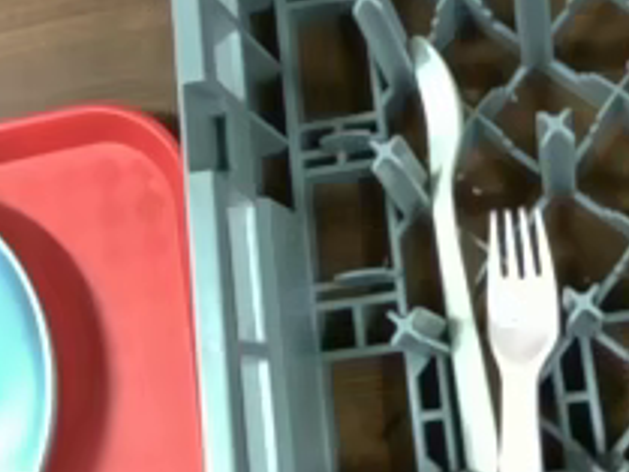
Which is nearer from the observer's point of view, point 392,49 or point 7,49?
point 392,49

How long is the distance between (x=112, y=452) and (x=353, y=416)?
0.324 feet

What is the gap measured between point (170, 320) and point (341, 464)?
0.09 meters

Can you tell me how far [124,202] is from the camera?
416 millimetres

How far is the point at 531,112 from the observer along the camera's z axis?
1.224ft

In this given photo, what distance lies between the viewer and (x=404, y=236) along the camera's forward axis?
0.37 metres

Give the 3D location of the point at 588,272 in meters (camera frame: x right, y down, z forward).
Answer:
(0.103, 0.013, 0.357)

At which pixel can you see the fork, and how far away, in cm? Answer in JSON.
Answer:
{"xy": [516, 443], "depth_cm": 32.3}

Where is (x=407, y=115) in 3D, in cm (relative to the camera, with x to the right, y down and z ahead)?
(3.7, -4.7, 37.9)

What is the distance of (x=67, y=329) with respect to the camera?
41.3cm

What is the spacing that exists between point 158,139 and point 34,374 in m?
0.10

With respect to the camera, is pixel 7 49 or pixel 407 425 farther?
pixel 7 49

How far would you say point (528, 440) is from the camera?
0.32 m

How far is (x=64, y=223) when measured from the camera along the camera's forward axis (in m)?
0.42

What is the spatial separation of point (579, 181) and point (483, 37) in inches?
2.76

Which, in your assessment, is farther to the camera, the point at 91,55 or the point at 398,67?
the point at 91,55

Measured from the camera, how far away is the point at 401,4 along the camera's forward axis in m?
0.39

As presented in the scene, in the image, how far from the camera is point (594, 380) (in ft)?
1.13
